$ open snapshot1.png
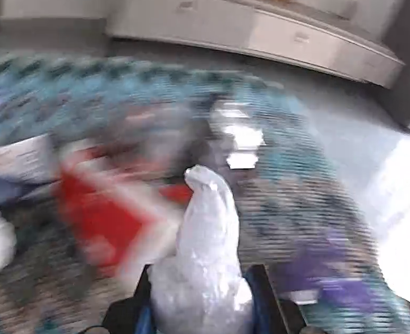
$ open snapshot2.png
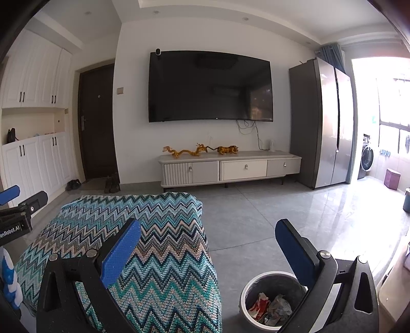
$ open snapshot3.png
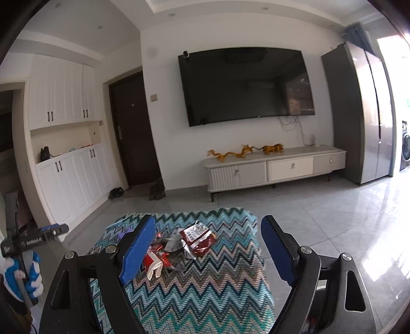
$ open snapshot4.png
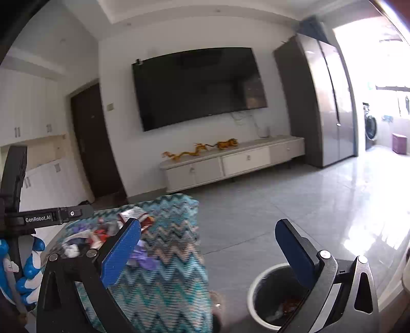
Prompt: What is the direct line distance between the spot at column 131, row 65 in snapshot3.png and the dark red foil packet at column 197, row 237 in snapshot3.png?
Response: 2.594 m.

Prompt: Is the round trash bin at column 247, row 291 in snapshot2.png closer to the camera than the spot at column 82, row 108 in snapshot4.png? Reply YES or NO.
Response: YES.

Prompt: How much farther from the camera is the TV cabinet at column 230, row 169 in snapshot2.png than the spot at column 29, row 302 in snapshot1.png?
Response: 1.538 m.

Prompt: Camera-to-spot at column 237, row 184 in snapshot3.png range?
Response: 1.611 m.

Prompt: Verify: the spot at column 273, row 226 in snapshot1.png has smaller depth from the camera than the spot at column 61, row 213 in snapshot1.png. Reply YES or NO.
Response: NO.

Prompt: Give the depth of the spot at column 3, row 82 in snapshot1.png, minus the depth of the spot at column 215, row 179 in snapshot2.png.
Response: -1.378 m.

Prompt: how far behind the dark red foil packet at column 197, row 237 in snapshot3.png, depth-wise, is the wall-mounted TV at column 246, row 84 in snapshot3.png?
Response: 1.063 m.

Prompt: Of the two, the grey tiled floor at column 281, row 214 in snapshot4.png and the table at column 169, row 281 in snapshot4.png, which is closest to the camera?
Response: The table.

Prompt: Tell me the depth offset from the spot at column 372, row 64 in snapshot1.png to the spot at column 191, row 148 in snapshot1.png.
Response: -1.488 m.

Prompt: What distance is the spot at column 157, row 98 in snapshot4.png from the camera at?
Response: 1.550 m.

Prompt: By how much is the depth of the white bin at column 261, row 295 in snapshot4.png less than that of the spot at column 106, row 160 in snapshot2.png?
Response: 1.828 m.

